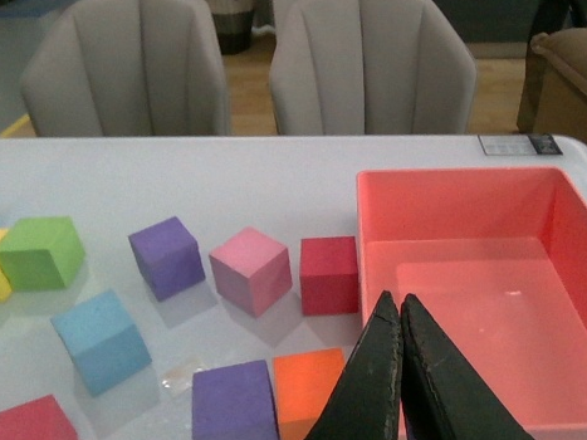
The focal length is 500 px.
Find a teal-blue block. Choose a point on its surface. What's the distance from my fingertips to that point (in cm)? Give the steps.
Where the fingertips would meet: pixel (396, 310), depth ~ 10.0 cm
Teal-blue block: pixel (101, 341), depth ~ 44.0 cm
Ahead = object depth - fingertip depth = 44.0 - 10.0 = 34.0 cm
Right of the fingertips ~ -23.5 cm
Down from the fingertips ~ 10.4 cm
Straight-line distance = sqrt(ahead**2 + right**2 + down**2) = sqrt(34.0**2 + (-23.5)**2 + 10.4**2) = 42.6 cm
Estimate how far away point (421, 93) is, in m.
1.135
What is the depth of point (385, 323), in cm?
8.7
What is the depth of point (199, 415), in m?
0.379
